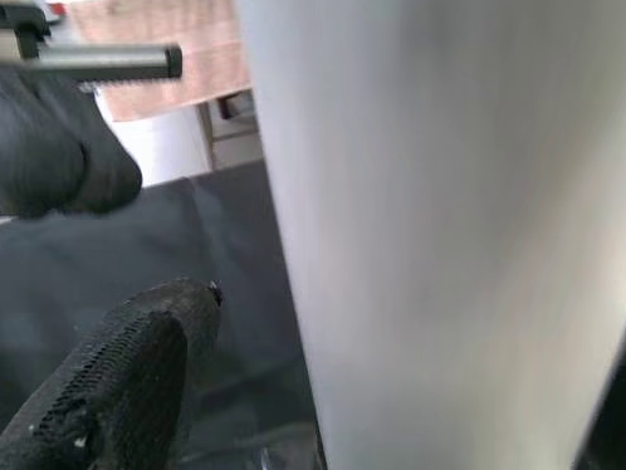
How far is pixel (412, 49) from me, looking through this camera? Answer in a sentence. The depth of pixel (412, 49) is 4.6 cm.
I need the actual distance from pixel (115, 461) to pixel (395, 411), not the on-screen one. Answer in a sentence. A string stretched from pixel (115, 461) to pixel (395, 411) would measure 3.5 cm.
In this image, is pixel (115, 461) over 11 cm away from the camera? No
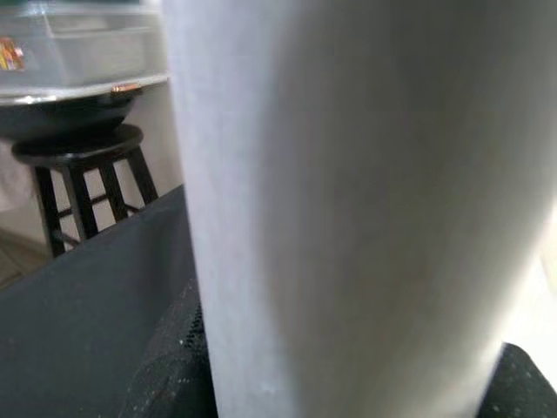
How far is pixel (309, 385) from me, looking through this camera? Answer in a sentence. The depth of pixel (309, 385) is 6.5 cm.
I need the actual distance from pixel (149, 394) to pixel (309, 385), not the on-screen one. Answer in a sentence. A string stretched from pixel (149, 394) to pixel (309, 385) would measure 2.8 cm.
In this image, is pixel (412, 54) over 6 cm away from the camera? No
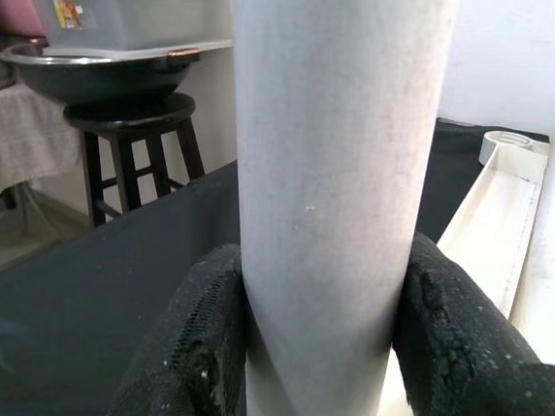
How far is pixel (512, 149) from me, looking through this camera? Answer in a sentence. The depth of pixel (512, 149) is 42.9 cm.
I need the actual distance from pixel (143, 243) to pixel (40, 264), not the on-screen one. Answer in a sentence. A string stretched from pixel (143, 243) to pixel (40, 264) would measure 7.0 cm.
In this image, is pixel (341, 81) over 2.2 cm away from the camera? Yes
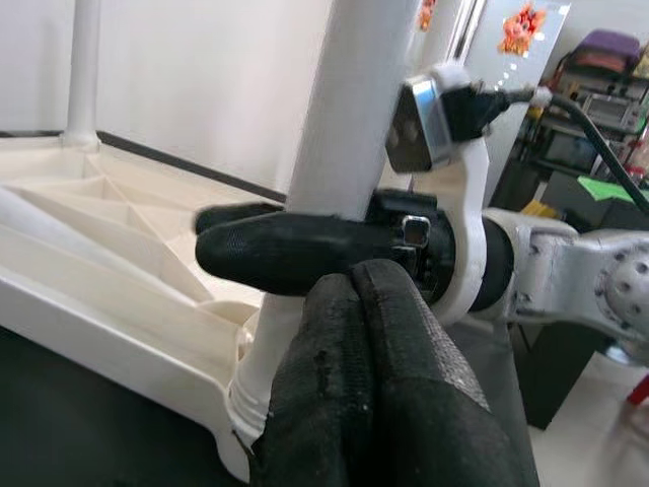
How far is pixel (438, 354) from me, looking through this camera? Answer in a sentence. The depth of pixel (438, 354) is 6.1 cm.
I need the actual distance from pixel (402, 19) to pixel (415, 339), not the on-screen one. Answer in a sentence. A string stretched from pixel (402, 19) to pixel (415, 339) would measure 11.3 cm.
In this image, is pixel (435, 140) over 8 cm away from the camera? Yes
